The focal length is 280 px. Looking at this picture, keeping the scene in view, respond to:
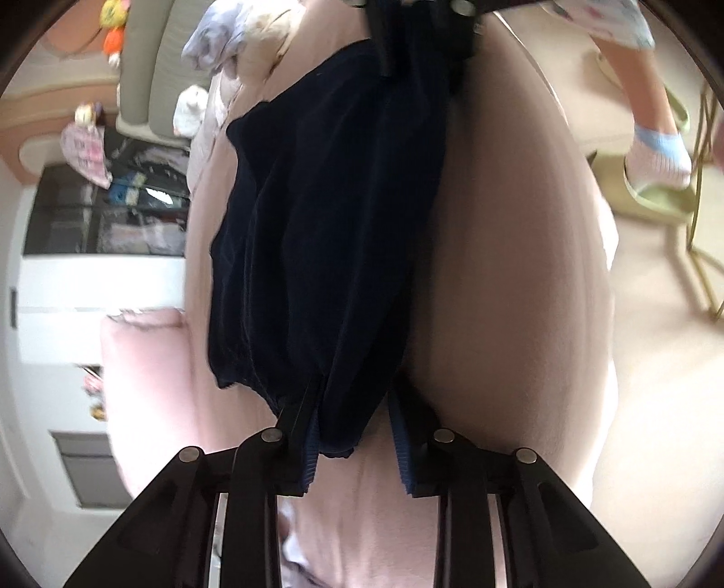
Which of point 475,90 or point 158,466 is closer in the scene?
point 475,90

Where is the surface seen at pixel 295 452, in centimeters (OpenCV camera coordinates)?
(-1.8, 4.2, 7.2)

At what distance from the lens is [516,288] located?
0.259ft

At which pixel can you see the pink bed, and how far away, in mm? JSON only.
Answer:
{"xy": [506, 281], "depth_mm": 81}

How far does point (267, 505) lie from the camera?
0.164 ft

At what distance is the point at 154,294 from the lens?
1.566 meters

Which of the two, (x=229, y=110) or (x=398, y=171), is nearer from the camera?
(x=398, y=171)

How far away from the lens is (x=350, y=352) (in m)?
0.104

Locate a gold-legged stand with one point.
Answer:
(695, 202)

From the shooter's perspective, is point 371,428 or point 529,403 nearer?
point 529,403

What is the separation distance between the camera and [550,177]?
6.7 cm

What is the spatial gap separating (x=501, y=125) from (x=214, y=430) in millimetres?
677

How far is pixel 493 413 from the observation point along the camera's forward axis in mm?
83

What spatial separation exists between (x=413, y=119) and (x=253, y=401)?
288mm

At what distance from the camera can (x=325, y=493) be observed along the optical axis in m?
0.158

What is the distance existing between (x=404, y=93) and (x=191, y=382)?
91.8cm

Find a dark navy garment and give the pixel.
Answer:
(330, 235)

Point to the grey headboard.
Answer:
[150, 68]

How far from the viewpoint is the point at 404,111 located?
0.083 metres

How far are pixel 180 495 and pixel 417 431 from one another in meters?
0.072

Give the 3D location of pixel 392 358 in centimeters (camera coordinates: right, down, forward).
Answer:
(1.4, 2.0, 10.7)
